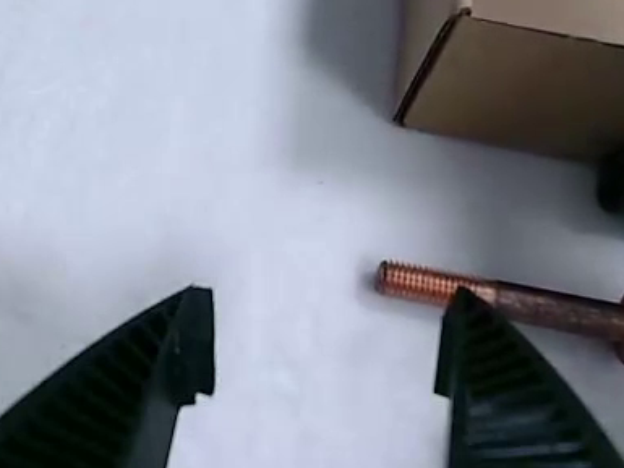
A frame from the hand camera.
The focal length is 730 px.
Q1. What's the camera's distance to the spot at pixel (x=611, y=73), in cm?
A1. 19.0

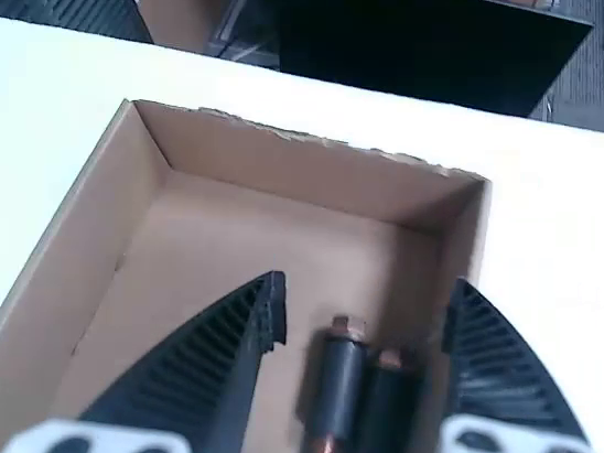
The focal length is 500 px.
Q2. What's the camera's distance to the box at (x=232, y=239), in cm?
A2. 23.0

